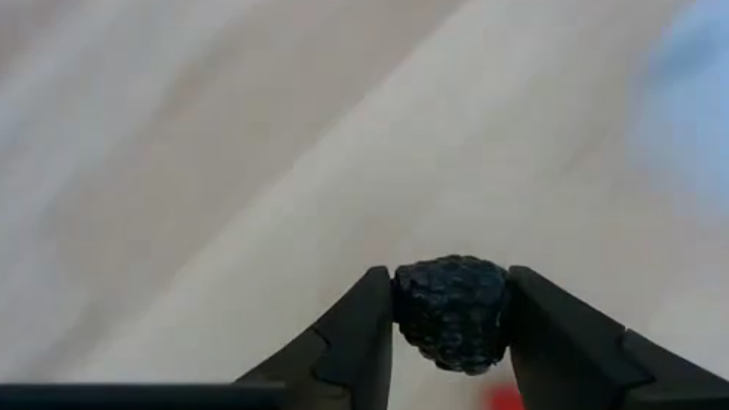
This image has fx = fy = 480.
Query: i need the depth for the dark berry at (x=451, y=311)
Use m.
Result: 0.090 m
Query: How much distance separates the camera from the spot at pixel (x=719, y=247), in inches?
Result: 7.8 in
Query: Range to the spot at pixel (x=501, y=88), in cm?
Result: 19.7 cm
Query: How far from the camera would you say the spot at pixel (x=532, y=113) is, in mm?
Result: 197 mm
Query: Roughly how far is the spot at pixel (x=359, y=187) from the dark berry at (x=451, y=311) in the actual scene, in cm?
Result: 10.7 cm
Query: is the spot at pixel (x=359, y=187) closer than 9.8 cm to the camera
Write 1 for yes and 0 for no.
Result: 0
